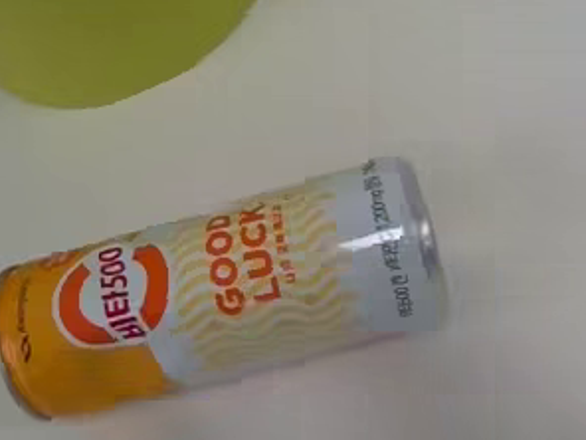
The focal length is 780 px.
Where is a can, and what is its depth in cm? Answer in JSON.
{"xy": [367, 252], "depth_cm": 21.3}
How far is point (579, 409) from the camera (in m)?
0.227
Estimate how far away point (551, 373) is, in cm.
23.4
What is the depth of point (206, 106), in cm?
32.1
